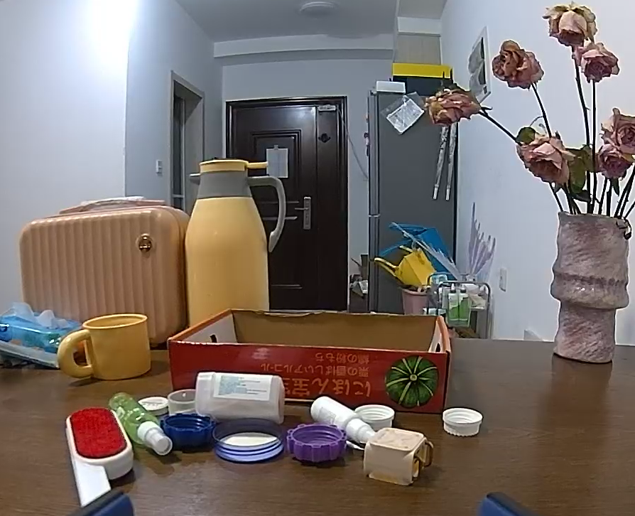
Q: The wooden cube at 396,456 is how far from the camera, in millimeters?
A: 398 mm.
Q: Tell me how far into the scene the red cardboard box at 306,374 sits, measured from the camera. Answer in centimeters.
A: 57.6 cm.
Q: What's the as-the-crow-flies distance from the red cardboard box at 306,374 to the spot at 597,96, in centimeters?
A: 108.9 cm.
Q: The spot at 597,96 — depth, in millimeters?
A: 1170 mm.
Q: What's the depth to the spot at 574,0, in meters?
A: 1.238 m.
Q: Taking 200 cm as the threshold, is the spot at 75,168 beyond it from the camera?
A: Yes.
